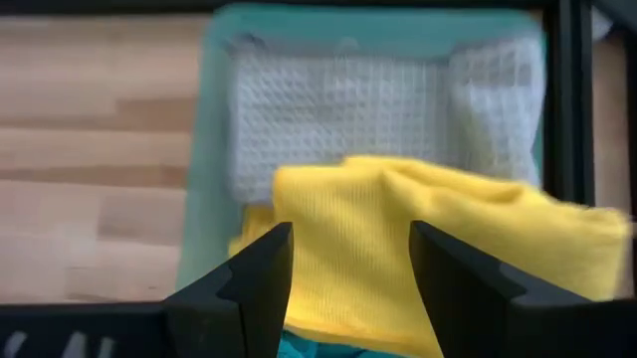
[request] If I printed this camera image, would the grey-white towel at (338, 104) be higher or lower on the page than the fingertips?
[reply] higher
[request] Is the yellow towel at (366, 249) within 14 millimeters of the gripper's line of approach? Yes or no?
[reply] no
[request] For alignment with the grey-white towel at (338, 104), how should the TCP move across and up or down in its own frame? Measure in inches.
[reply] left: 0.1 inches; up: 1.1 inches
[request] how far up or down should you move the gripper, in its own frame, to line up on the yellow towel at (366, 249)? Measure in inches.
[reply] down: 1.3 inches
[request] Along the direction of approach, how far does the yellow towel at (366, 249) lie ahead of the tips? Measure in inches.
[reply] about 1.7 inches
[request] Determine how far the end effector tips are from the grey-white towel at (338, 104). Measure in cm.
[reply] about 11.2 centimeters
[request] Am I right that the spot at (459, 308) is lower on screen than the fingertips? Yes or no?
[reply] yes
